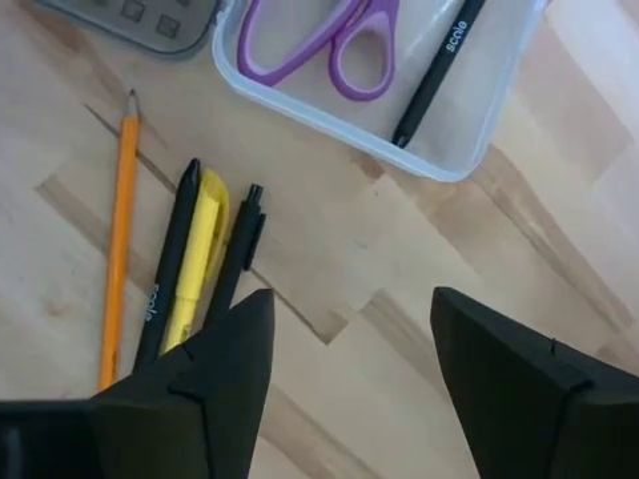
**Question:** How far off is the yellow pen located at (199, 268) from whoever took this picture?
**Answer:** Looks like 8.2 inches.

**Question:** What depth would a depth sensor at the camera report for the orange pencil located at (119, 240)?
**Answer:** About 8.2 inches from the camera.

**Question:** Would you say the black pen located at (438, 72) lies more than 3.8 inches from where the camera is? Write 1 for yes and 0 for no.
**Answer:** 1

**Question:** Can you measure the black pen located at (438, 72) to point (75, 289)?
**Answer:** Estimated: 8.4 inches.

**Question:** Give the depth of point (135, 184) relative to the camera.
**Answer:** Somewhere near 8.3 inches.

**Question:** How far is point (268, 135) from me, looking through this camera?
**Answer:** Somewhere near 8.8 inches.

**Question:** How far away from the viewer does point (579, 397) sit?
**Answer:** 2.3 inches or so.

